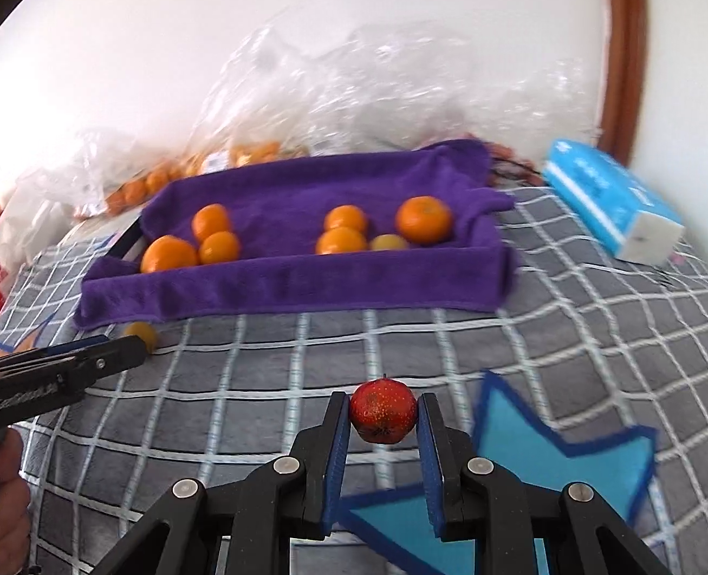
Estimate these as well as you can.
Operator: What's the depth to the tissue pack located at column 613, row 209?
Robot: Roughly 22.2cm.
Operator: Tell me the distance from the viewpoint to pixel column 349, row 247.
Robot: Roughly 22.1cm.
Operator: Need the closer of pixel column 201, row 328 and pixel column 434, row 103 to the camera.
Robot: Pixel column 201, row 328.
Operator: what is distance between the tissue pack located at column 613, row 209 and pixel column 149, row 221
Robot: Roughly 45.1cm.
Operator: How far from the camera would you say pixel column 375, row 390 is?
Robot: Roughly 10.9cm.
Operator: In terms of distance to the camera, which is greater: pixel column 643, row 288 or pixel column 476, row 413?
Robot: Pixel column 643, row 288.
